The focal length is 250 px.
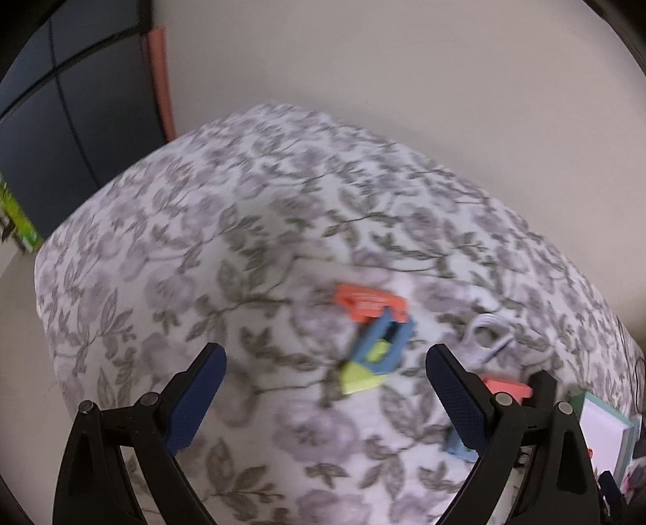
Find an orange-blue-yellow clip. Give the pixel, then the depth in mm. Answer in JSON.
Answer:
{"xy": [377, 343], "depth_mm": 211}

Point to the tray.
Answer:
(624, 441)

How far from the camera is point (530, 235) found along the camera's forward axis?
0.342 m

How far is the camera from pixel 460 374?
0.079m

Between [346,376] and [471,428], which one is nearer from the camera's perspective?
[471,428]

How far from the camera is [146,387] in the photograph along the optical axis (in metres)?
0.179

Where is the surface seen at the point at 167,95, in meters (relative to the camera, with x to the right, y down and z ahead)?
(-0.828, -0.907, 0.943)

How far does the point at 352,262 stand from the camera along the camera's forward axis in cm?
28.2

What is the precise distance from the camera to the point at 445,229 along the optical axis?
0.325m

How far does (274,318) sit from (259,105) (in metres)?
0.578

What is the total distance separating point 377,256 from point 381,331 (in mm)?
99

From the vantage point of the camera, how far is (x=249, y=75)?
0.609 metres

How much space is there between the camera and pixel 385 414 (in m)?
0.188

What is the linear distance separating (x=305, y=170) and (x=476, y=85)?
347 mm

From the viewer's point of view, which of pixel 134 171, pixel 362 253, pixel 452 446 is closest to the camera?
pixel 452 446

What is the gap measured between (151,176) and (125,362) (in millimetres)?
335

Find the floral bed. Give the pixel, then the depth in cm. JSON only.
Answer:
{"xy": [201, 247], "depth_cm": 28.0}

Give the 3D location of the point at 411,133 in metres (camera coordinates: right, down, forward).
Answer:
(0.177, -0.263, 0.446)

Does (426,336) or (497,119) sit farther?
(497,119)

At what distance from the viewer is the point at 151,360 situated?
0.196 metres
